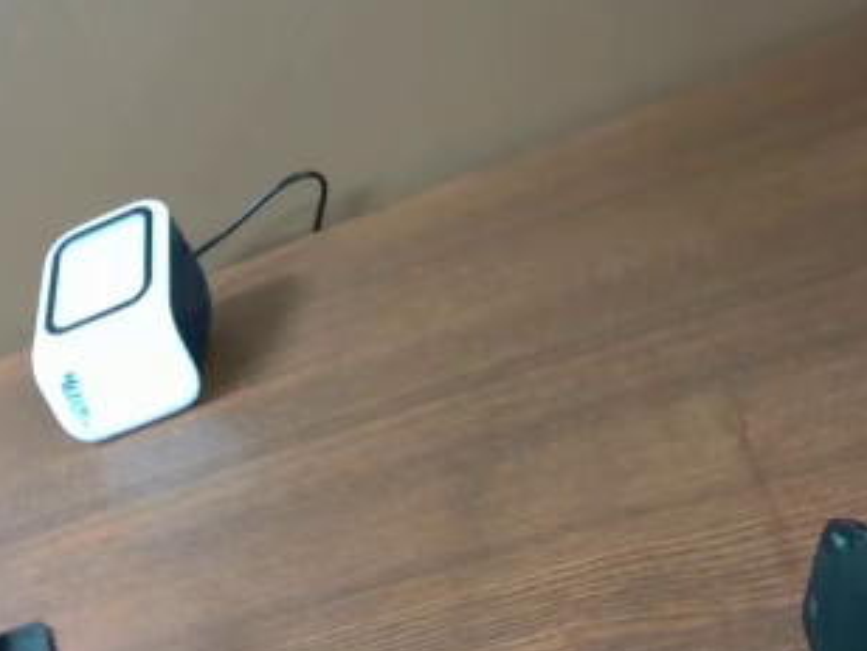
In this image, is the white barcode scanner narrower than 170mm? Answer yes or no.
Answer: yes
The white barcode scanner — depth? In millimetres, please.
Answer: 522mm from the camera.
